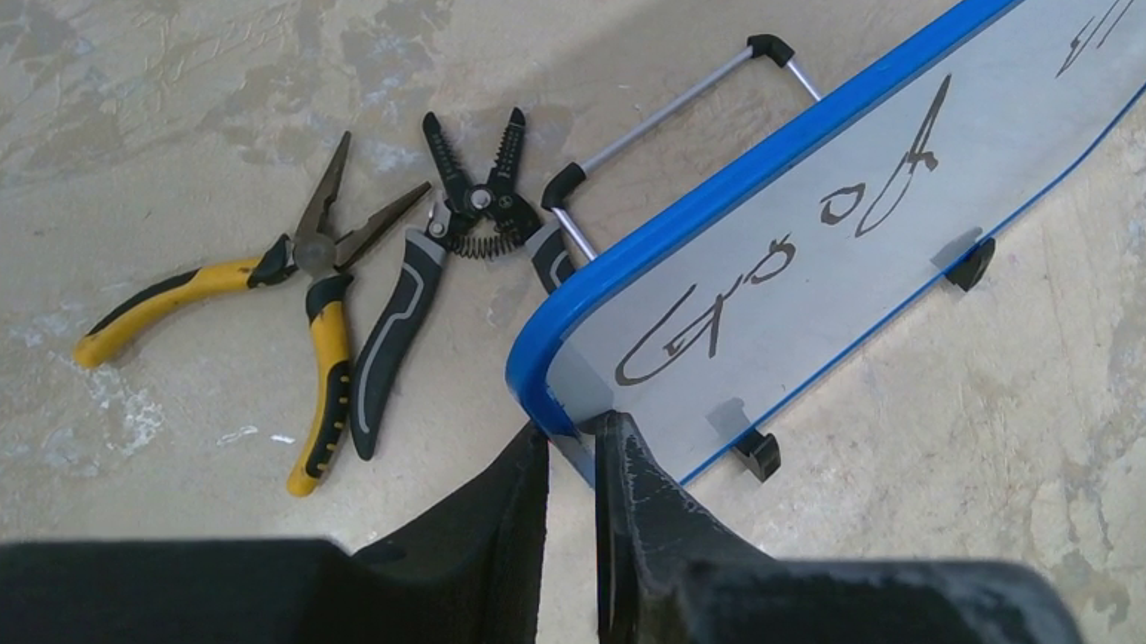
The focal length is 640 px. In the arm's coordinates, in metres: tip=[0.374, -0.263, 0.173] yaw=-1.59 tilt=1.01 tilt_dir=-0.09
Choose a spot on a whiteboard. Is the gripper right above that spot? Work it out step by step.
Whiteboard: pixel (726, 301)
Where the gripper would land: (582, 423)
Offset right in the picture ≈ 0.029 m
Offset up in the picture ≈ 0.026 m
Picture right, in the arm's axes = (cos(yaw), sin(yaw)) = (cos(-1.59), sin(-1.59)) = (-0.019, -1.000)
Picture up, in the arm's axes = (-sin(yaw), cos(yaw)) = (1.000, -0.019)
Move = offset right × picture right + offset up × picture up = 0.029 × (-0.019, -1.000) + 0.026 × (1.000, -0.019) = (0.025, -0.029) m
New position = tip + move = (0.374, -0.263) + (0.025, -0.029) = (0.399, -0.292) m
Distance to move = √(0.025² + (-0.029)²) = 0.038 m
Lined up (within 0.02 m)? 0.038 ≥ 0.02, so no
